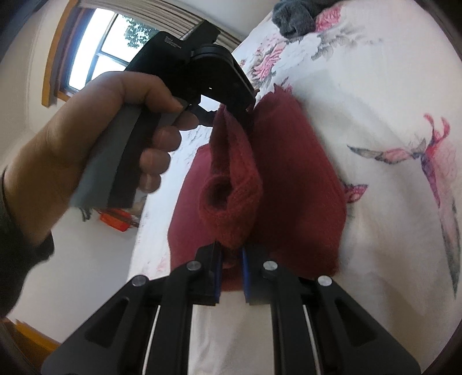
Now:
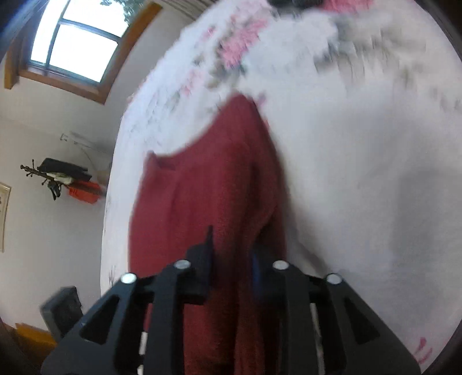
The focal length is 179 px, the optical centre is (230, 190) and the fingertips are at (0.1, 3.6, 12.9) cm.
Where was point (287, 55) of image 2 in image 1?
[297, 60]
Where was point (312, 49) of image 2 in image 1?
[310, 53]
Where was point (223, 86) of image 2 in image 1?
[260, 89]
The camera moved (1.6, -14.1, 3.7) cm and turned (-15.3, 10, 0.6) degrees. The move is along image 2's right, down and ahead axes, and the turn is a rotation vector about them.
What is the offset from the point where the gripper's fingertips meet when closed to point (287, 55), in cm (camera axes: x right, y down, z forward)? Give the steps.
In image 1: (297, 60)
Lens distortion: too large to triangulate
Estimated depth ≈ 15.0 cm
Right of the camera ≈ 6.3 cm
Down from the camera ≈ -15.1 cm
Offset = (right, down, depth) - fingertips = (6.3, -15.1, 15.0) - (0.1, 3.6, 12.9) = (6.2, -18.7, 2.1) cm
Between the fingers? no
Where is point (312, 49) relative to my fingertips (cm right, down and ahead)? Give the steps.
In image 1: (310, 53)
Lens distortion: too large to triangulate
Estimated depth ≈ 12.5 cm
Right of the camera ≈ 8.4 cm
Down from the camera ≈ -14.4 cm
Offset = (right, down, depth) - fingertips = (8.4, -14.4, 12.5) - (0.1, 3.6, 12.9) = (8.3, -18.0, -0.4) cm
Between the fingers? no
